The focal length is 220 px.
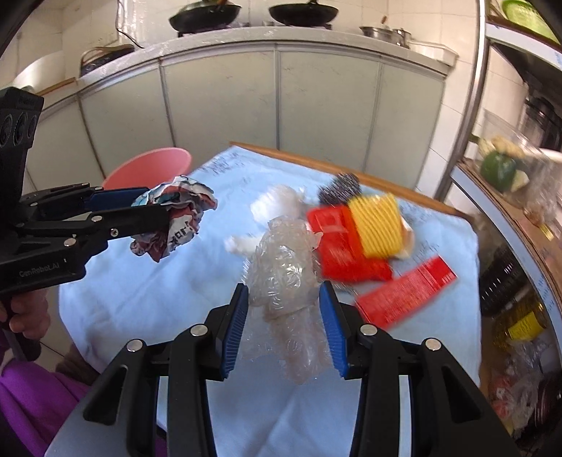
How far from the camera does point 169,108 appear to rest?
2.094 feet

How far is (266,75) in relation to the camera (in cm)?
62.8

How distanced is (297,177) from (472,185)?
40.9 cm

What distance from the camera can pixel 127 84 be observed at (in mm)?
521

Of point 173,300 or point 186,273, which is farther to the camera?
point 186,273

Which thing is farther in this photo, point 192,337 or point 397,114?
point 397,114

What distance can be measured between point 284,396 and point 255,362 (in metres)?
0.041

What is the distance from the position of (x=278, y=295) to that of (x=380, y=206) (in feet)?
0.611

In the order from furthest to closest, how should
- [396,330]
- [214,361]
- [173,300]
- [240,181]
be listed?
[240,181] > [173,300] > [396,330] > [214,361]

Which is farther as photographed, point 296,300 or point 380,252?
point 380,252

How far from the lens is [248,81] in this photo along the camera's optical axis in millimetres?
631

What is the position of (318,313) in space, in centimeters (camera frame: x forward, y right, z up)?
(11.5, 2.1, -4.7)

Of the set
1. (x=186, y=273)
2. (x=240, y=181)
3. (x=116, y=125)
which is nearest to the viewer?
(x=186, y=273)

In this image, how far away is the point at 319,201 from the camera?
1.060ft

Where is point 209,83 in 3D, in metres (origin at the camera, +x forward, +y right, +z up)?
(0.610, -0.242, 0.488)

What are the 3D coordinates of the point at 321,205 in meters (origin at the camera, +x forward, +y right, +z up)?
(0.325, 0.059, 0.033)

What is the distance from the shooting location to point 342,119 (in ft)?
2.551

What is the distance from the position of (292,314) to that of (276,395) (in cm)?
10.1

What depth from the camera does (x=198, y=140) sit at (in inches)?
29.56

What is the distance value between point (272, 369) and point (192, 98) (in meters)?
0.798

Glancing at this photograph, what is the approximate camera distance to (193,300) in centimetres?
21.7

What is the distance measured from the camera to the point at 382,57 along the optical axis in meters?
0.591

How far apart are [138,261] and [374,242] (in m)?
0.292
